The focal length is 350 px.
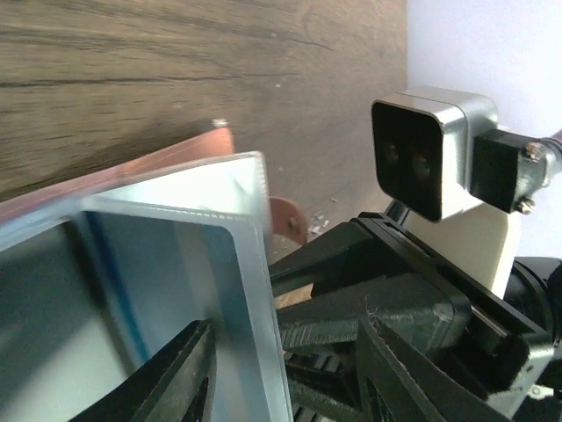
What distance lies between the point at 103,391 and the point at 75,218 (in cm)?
5.5

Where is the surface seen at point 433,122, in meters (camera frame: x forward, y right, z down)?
(0.109, 0.047, -0.029)

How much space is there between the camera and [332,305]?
0.380 feet

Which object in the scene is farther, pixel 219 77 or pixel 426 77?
pixel 426 77

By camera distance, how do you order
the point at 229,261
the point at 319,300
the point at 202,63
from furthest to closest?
the point at 202,63, the point at 319,300, the point at 229,261

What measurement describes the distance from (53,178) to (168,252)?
0.04 meters

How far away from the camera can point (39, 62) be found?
0.310ft

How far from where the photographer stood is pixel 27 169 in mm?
93

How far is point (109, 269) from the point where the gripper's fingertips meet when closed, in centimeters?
5.7

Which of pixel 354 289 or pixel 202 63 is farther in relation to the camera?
pixel 202 63

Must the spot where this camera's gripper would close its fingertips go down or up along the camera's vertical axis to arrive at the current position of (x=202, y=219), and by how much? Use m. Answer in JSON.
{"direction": "up", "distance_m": 0.034}

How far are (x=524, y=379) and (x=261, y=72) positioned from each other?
0.18 metres

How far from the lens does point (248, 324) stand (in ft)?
0.28

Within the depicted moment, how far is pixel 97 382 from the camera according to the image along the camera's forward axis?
0.343 feet

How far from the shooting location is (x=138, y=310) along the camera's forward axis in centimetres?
10.7

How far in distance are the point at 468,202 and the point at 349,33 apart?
0.24 m

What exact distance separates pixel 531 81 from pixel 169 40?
0.58 meters

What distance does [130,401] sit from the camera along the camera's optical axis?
5.5cm

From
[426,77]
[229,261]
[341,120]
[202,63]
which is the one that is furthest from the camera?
[426,77]

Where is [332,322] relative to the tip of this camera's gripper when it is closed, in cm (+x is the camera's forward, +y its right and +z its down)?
(1.6, 1.5, 0.0)

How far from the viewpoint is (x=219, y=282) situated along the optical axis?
0.269 ft

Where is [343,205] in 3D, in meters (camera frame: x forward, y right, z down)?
(0.320, 0.055, -0.008)

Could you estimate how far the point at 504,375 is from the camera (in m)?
0.11

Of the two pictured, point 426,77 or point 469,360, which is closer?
point 469,360

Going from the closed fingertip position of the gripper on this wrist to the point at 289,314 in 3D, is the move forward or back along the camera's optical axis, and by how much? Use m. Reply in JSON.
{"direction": "forward", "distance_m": 0.019}

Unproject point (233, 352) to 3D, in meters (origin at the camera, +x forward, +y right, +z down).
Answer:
(0.092, -0.014, 0.037)

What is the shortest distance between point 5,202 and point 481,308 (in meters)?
0.15
